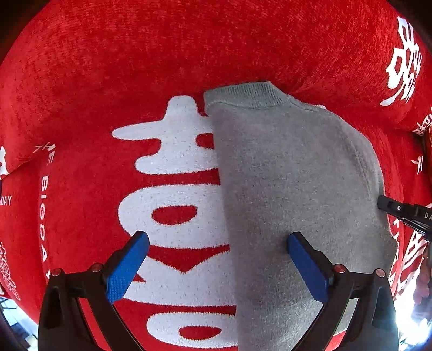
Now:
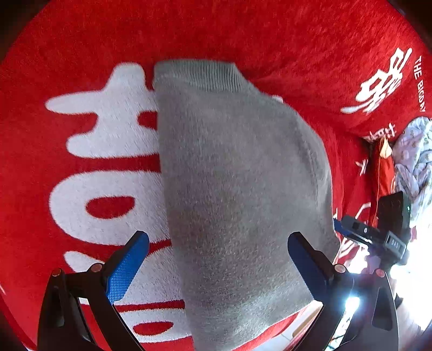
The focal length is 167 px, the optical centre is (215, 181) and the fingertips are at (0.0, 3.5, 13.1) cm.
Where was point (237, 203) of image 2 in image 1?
[288, 202]
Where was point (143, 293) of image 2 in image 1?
[197, 295]
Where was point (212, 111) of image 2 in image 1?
[260, 125]
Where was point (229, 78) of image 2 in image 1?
[270, 95]
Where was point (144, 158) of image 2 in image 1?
[205, 173]
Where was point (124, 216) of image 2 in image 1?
[187, 222]
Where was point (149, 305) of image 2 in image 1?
[201, 308]
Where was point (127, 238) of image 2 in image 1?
[187, 242]
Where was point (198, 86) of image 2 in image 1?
[244, 106]
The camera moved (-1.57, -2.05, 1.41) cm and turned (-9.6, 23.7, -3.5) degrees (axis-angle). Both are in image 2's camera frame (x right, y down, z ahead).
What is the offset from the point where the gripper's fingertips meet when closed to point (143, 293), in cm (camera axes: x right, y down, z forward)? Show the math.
Same point in image 1: (197, 295)
Lens distortion: too large to triangulate
Depth by eye ≈ 13.6 cm
Right of the camera ≈ -7.6 cm
Down from the camera ≈ 11.9 cm
Offset = (right, down, depth) − fingertips = (-7.6, 11.9, 13.6) − (0.0, 3.5, 13.1) = (-7.6, 8.4, 0.5) cm
Between the fingers? no
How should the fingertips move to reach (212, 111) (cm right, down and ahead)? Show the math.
Same point in image 1: (260, 125)
Lens distortion: too large to triangulate
Depth by eye ≈ 14.0 cm
Right of the camera ≈ -0.2 cm
Down from the camera ≈ -6.3 cm
Offset = (right, down, depth) − fingertips = (-0.2, -6.3, 14.0) − (0.0, 3.5, 13.1) = (-0.2, -9.8, 0.9) cm
Between the fingers? no
